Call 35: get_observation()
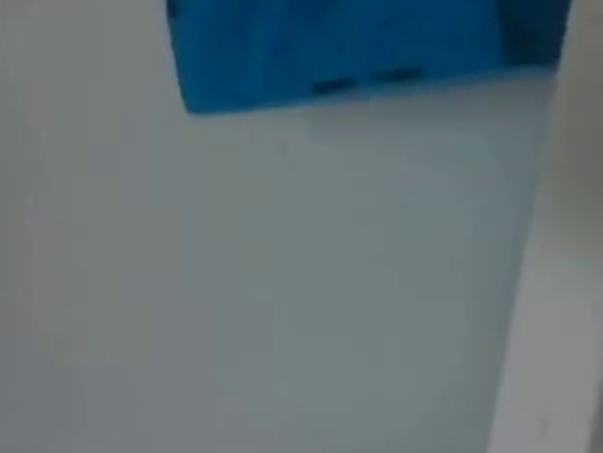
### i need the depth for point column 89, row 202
It's roughly 272 mm from the lens.

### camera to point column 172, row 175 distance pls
About 262 mm from the camera.

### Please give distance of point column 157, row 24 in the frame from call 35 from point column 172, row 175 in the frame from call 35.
Roughly 31 mm in a straight line.

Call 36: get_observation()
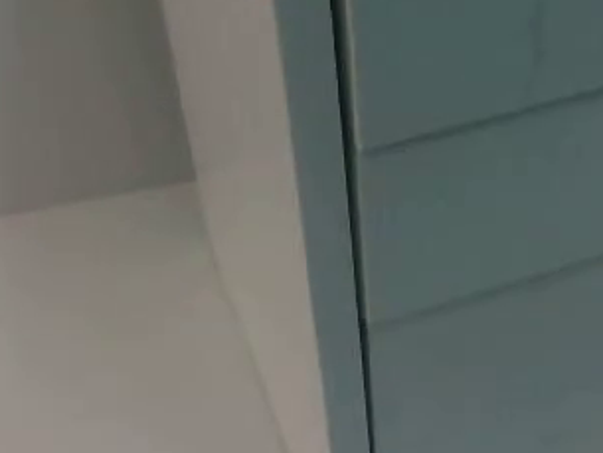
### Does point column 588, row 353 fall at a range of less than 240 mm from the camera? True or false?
false

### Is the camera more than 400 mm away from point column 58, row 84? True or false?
true

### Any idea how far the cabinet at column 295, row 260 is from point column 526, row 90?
Best guess: 99 mm.

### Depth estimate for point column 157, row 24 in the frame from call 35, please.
Roughly 253 mm from the viewpoint.

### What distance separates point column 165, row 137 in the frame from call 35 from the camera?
261 mm or so.

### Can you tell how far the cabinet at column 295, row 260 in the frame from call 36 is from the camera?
Around 408 mm.

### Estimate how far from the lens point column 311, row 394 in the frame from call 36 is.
Close to 463 mm.

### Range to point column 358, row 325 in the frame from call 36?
416 mm or so.

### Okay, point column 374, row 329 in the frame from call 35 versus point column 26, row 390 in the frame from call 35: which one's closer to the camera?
Point column 374, row 329 in the frame from call 35 is nearer the lens.

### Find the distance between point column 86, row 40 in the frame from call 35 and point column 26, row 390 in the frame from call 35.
Around 81 mm, point to point.

